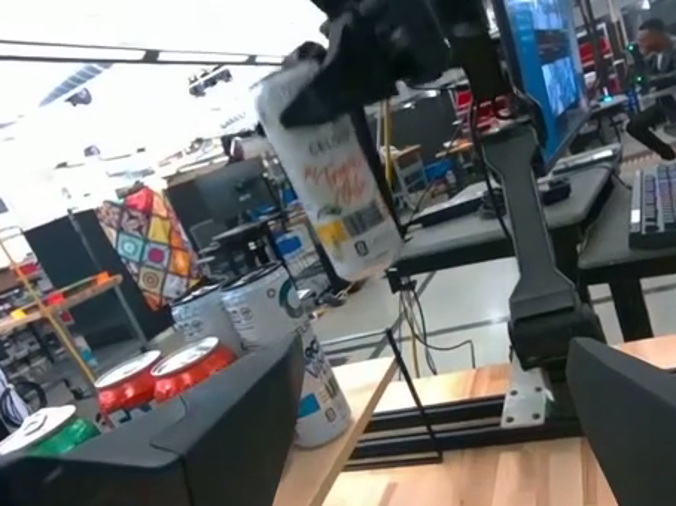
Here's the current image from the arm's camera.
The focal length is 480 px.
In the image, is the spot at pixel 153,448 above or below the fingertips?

Below.

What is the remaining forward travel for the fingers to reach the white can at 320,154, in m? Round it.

0.27 m.

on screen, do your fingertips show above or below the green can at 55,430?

Above.

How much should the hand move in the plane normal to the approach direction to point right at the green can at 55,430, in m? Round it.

0.24 m left; 0.15 m down.

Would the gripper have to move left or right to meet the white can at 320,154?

Left.

